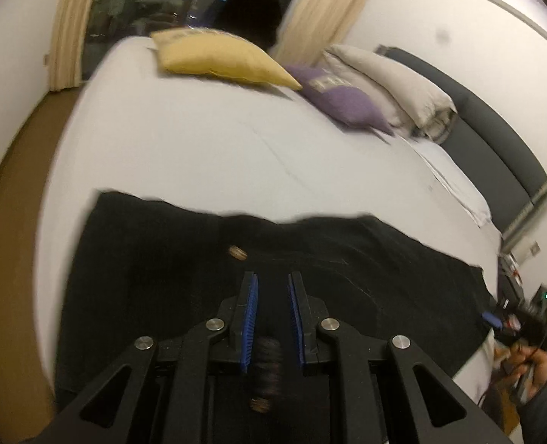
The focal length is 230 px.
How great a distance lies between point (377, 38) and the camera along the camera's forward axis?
184.8 centimetres

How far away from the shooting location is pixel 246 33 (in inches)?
65.75

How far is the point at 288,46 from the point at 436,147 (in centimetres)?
192.2

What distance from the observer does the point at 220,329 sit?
2.84 inches

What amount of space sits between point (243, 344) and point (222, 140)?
360 mm

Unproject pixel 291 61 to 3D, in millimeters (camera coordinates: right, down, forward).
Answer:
(208, -1884, 2254)

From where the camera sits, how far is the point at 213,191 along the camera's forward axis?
0.284m

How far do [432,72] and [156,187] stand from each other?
96.21 inches

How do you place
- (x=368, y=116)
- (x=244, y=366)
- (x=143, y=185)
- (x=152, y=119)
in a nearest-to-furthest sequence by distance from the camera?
1. (x=244, y=366)
2. (x=143, y=185)
3. (x=152, y=119)
4. (x=368, y=116)

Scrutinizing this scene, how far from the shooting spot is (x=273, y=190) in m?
0.337

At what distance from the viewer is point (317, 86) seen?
73.6cm

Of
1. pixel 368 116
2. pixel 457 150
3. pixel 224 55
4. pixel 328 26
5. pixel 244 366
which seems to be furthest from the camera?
pixel 328 26

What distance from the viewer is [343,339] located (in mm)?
66

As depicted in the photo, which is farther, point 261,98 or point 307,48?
point 307,48

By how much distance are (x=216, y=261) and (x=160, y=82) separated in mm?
498

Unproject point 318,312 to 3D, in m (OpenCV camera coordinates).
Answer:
(0.018, 0.035, 0.085)

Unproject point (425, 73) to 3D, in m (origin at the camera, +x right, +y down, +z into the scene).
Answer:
(1.434, -1.405, 1.498)

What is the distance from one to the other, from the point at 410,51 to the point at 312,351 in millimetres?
2766

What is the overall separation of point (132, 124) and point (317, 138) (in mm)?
432

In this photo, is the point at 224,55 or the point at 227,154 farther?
the point at 224,55

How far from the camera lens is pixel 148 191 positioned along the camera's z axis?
237 millimetres

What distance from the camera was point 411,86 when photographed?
1201 millimetres

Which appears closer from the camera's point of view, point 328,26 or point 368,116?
point 368,116
